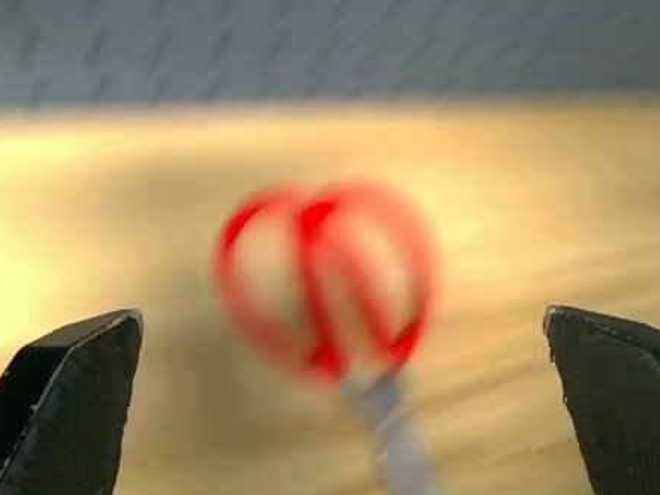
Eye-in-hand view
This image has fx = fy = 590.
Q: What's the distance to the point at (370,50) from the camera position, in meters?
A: around 0.307 meters
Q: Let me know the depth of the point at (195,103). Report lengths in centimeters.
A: around 28.1 centimeters
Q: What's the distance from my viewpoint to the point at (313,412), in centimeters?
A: around 21.6 centimeters
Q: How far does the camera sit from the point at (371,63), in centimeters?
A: around 31.5 centimeters
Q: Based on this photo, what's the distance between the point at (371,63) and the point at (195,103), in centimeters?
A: around 9.6 centimeters
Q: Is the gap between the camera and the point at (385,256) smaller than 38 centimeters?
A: yes
